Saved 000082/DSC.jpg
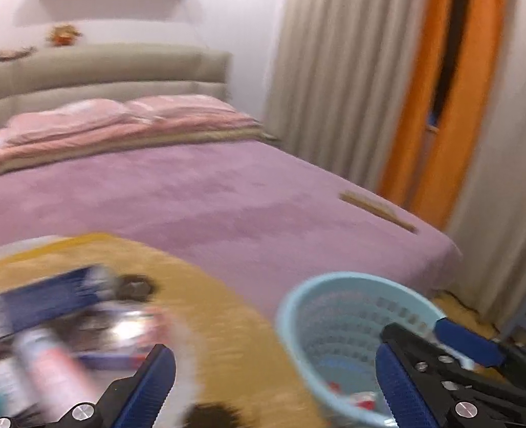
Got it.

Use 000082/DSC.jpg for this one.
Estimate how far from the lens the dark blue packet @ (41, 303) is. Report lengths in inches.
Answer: The dark blue packet @ (41, 303) appears at a camera distance of 8.5 inches.
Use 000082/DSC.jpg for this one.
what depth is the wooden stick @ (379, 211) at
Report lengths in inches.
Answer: Measured from the camera, the wooden stick @ (379, 211) is 46.2 inches away.
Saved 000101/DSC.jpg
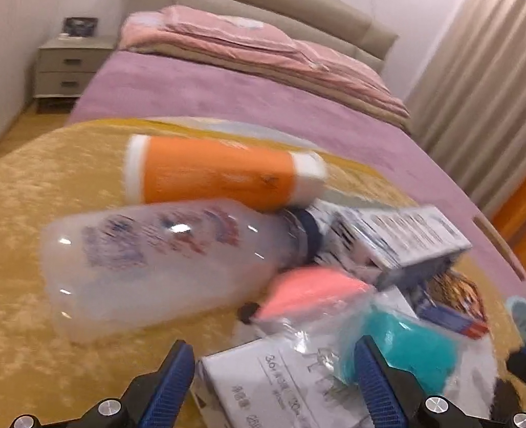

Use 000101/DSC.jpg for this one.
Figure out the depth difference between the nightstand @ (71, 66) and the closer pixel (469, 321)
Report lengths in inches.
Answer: The additional distance from the camera to the nightstand @ (71, 66), beyond pixel (469, 321), is 49.6 inches.
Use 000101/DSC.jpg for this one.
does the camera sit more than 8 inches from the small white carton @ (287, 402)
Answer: no
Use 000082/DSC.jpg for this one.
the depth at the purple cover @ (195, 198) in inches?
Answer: Measured from the camera, the purple cover @ (195, 198) is 41.7 inches away.
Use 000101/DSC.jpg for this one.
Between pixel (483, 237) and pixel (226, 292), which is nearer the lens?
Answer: Of pixel (226, 292) and pixel (483, 237), the one in front from the camera's view is pixel (226, 292).
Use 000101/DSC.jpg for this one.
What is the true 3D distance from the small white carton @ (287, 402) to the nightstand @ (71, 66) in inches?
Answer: Between the small white carton @ (287, 402) and the nightstand @ (71, 66), the distance is 80.6 inches.
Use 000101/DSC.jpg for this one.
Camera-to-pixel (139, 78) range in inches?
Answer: The camera depth at pixel (139, 78) is 37.3 inches.
